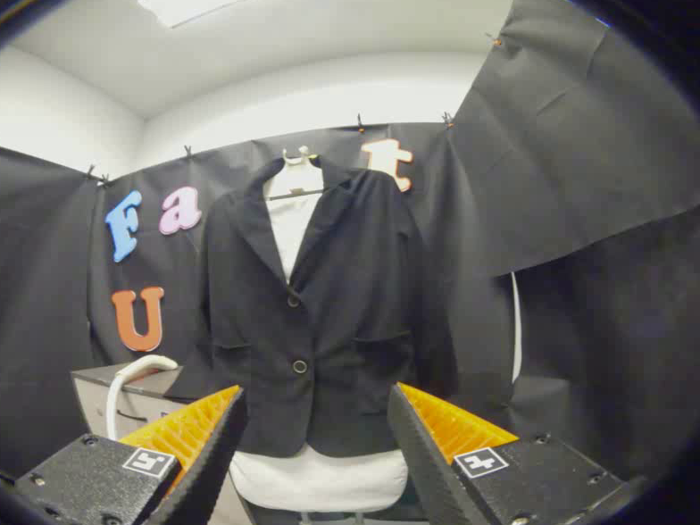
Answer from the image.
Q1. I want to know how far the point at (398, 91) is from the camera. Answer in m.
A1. The depth is 1.143m.

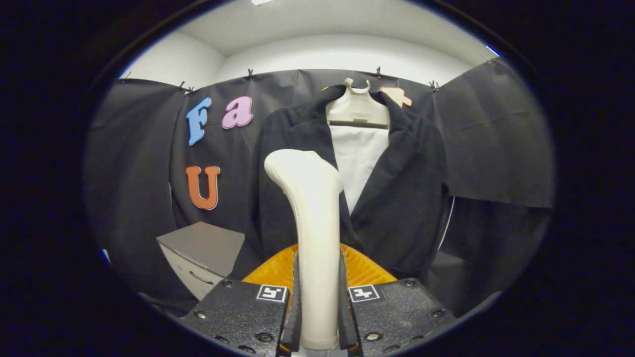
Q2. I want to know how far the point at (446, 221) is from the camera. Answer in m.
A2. The depth is 0.651m.

